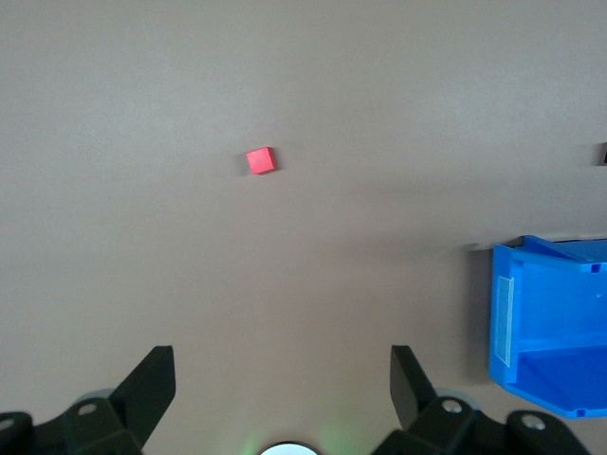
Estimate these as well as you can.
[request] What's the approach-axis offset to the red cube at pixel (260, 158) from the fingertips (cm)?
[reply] 41.5 cm
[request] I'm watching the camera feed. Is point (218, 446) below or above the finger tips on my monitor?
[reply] Below
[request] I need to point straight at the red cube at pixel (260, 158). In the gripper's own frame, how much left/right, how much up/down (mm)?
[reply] Left by 61 mm, up by 138 mm
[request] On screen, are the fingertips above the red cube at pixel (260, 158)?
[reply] No
